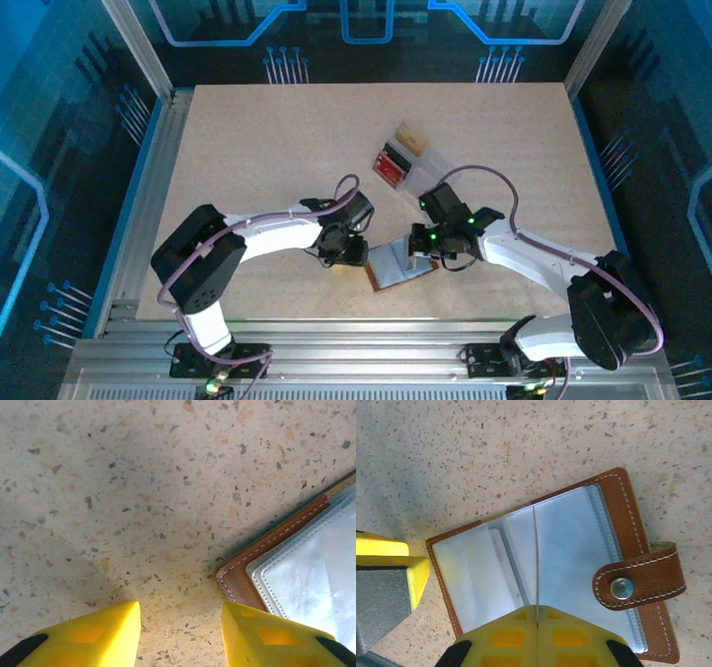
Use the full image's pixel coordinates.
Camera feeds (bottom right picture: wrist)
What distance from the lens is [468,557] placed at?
157 millimetres

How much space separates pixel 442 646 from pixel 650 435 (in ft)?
0.775

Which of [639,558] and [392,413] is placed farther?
[392,413]

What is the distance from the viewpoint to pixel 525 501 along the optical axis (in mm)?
144

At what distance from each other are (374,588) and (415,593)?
0.091 feet

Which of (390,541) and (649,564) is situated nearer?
(649,564)

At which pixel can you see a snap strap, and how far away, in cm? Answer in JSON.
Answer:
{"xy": [636, 580], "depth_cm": 10.1}

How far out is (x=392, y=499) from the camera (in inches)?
7.76

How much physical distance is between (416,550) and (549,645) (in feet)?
0.578

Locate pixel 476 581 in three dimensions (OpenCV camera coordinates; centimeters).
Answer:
(-4.2, 3.3, 15.8)

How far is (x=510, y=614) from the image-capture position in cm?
8.0

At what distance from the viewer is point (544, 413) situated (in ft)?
0.423

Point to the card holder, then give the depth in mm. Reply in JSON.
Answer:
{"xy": [617, 500], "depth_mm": 113}

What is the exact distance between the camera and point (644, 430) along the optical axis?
0.110m

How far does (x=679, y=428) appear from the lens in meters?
0.105

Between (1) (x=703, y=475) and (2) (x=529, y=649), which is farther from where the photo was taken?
(1) (x=703, y=475)

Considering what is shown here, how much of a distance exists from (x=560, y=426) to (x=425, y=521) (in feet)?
0.437

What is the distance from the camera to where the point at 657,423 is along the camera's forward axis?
4.24 inches

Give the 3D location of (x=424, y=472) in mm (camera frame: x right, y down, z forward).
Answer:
(-89, -52, 175)
